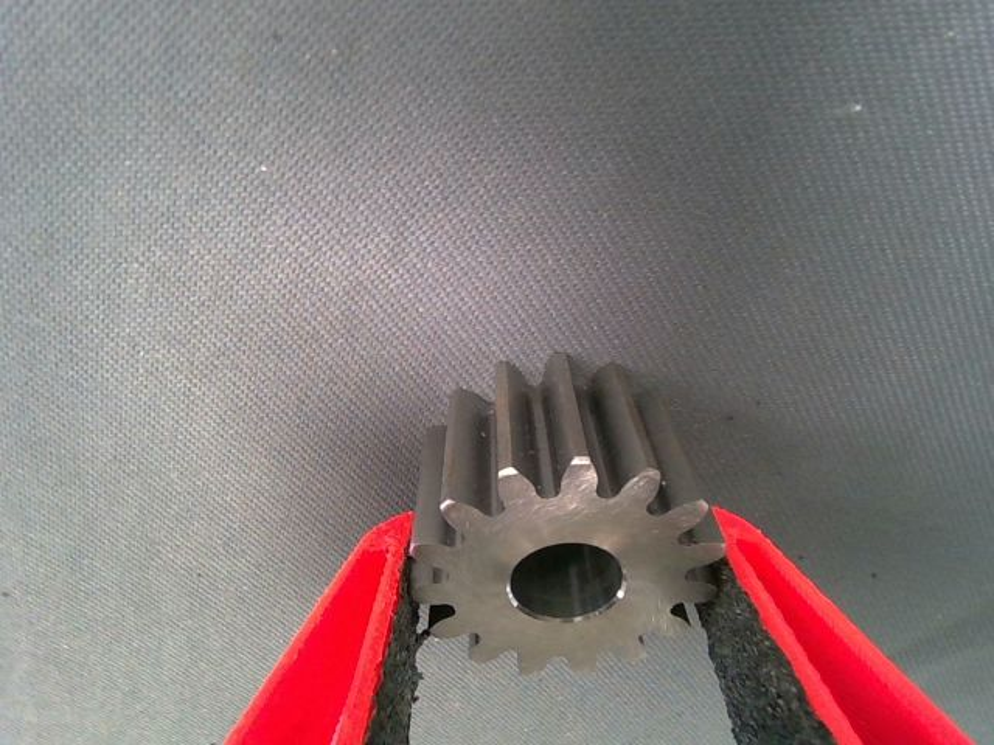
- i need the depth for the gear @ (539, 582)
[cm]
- Around 8.6 cm.
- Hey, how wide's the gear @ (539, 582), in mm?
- 40 mm wide.
